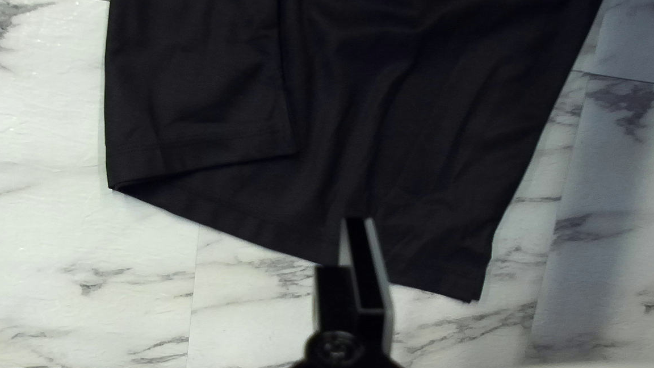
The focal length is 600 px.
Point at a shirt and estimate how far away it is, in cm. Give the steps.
Pixel: (394, 69)
Edge pixels: (105, 111), (550, 111)
Apparent size = 550 - 105 = 445 px
Real size ≈ 34.8 cm
Depth = focal length * real size / apparent size = 600 * 34.8 / 445 = 46.9 cm
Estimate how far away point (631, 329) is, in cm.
56.7
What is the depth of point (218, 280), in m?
0.467
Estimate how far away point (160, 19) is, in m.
0.408
